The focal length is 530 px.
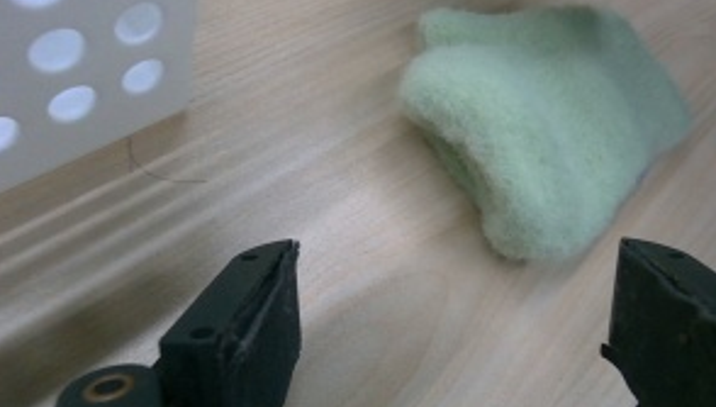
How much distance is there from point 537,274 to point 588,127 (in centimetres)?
4.8

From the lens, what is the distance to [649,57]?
0.657 feet

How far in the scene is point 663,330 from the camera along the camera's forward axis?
0.075 metres

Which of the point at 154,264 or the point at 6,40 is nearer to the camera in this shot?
the point at 6,40

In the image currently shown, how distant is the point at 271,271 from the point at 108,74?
0.191ft

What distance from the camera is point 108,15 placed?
10.1 cm

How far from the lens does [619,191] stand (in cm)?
15.0

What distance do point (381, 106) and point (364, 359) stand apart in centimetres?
7.9

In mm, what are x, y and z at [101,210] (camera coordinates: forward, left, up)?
(128, 58, -2)

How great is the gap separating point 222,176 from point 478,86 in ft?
0.231

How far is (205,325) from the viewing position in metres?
0.069

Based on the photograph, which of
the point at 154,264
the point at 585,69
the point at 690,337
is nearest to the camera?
the point at 690,337

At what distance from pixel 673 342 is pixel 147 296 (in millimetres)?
105

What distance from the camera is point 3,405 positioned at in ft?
0.343

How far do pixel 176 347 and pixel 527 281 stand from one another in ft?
0.361

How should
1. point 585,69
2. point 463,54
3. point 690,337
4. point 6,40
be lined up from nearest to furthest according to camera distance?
1. point 690,337
2. point 6,40
3. point 463,54
4. point 585,69

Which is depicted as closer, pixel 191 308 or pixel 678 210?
pixel 191 308

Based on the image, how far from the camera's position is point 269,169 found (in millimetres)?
145

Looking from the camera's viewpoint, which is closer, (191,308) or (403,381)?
(191,308)

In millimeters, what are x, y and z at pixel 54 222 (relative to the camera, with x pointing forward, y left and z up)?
(124, 66, -5)

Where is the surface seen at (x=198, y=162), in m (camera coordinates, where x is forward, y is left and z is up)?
(0.141, 0.040, 0.010)

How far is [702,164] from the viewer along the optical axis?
0.646ft

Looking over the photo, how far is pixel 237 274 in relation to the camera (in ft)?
0.273
